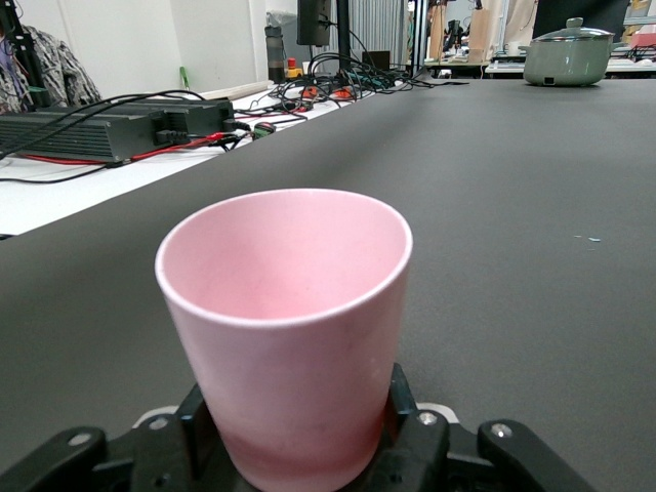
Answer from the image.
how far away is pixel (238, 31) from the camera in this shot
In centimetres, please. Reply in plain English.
Measured from the camera, pixel (238, 31) is 254.8 cm away.
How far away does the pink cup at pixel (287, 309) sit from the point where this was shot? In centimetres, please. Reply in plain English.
Relative to the camera, the pink cup at pixel (287, 309) sits at a depth of 15.4 cm.
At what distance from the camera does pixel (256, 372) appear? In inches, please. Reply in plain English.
In camera coordinates, pixel (256, 372) has a depth of 3.4 in.
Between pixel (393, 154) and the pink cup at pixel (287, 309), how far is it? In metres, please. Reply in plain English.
Taking depth into account, the pink cup at pixel (287, 309) and pixel (393, 154) are 0.416 m apart.
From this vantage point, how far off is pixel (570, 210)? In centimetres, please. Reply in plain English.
Seen from the camera, pixel (570, 210) lies at a depth of 33.8 cm.
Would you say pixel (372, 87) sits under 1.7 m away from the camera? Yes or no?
Yes
